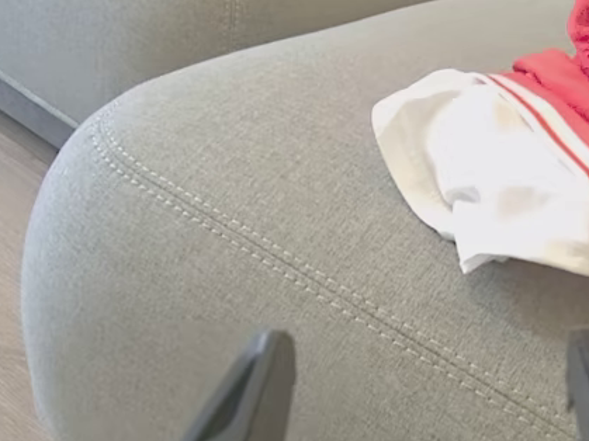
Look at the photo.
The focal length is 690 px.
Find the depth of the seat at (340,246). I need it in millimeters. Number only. 315
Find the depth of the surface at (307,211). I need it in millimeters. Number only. 330
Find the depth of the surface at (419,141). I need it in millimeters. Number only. 319
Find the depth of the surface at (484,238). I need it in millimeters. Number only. 274
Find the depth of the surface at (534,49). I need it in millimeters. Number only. 493
